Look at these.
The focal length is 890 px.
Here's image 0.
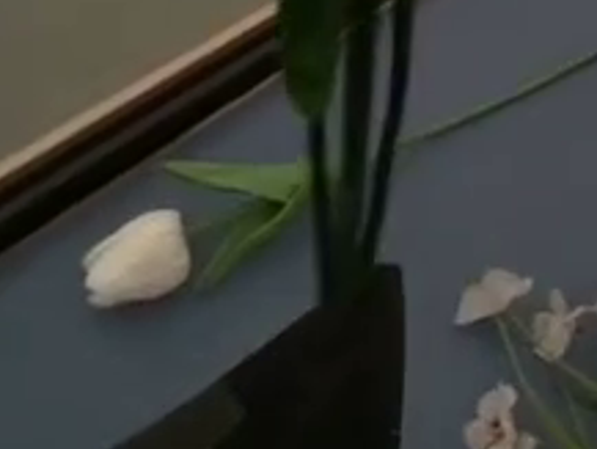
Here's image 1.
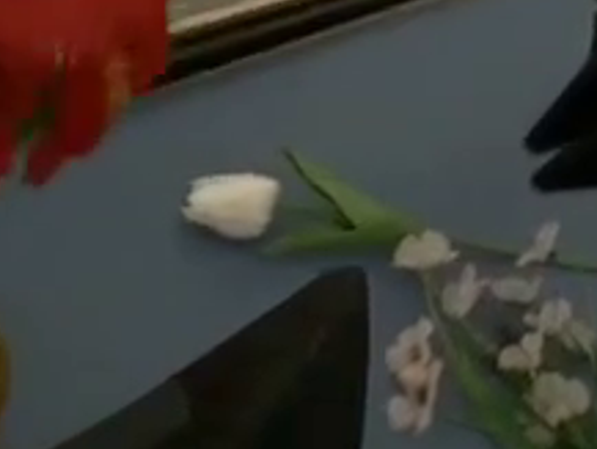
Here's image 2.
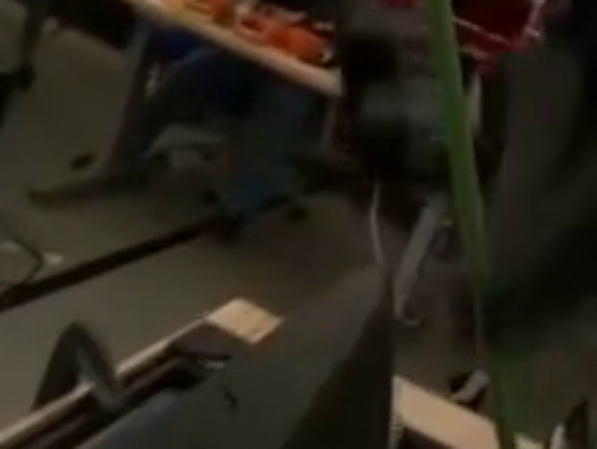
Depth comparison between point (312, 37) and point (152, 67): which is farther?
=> Point (152, 67).
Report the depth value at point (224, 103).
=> Around 366.6cm.
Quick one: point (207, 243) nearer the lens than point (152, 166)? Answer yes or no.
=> Yes.
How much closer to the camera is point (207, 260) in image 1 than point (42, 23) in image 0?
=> 120.6cm.
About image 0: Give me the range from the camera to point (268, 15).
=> Around 48.4cm.
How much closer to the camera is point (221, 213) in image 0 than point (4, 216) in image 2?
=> 259.7cm.
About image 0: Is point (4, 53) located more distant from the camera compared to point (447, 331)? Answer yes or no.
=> Yes.
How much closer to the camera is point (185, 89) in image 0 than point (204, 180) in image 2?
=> 350.8cm.
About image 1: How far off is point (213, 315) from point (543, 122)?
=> Around 19.0cm.
